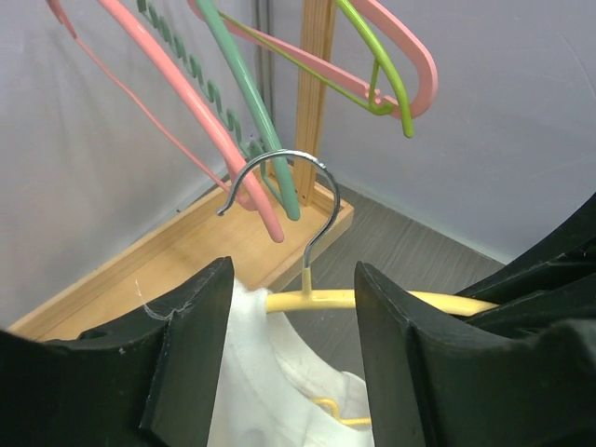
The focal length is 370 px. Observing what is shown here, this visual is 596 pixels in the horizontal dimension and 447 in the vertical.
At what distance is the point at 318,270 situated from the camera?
0.684m

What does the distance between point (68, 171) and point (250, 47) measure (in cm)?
43.2

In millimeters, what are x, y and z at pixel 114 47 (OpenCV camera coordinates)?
(-265, -257, 520)

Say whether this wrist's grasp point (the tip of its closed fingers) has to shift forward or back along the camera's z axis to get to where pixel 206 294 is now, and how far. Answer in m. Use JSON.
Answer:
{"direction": "back", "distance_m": 0.045}

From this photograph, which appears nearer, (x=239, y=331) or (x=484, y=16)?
(x=239, y=331)

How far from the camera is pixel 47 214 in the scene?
1.821ft

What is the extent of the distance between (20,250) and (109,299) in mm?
153

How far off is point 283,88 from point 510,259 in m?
0.604

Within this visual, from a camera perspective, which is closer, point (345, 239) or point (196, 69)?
point (196, 69)

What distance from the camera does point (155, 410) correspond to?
69mm

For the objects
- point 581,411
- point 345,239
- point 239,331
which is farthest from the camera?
point 345,239

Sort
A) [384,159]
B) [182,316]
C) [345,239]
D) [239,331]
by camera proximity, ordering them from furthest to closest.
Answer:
[384,159]
[345,239]
[239,331]
[182,316]

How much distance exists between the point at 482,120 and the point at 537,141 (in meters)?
0.090

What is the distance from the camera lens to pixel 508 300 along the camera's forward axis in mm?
195

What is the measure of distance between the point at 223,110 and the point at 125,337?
76.5 centimetres

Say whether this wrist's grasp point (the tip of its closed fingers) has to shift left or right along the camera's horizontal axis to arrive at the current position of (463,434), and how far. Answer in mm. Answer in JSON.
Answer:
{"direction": "right", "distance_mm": 30}

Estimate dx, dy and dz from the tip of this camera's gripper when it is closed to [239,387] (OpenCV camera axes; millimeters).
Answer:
(-29, 70, 44)

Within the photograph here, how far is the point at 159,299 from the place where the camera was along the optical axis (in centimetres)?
9.8

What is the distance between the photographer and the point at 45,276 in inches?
23.66

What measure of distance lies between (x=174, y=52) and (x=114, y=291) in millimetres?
422

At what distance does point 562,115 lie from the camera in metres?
0.541

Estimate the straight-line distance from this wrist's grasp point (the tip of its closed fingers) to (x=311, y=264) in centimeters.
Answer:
54.7

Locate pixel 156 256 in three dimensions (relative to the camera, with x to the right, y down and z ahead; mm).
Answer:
(-266, 59, 686)

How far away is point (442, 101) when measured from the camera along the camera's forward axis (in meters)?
0.634

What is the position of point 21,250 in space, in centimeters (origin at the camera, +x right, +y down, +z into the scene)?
(-41.9, 3.8, 54.7)

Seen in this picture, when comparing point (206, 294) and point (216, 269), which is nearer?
point (206, 294)

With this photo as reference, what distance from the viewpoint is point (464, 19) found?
0.537 metres
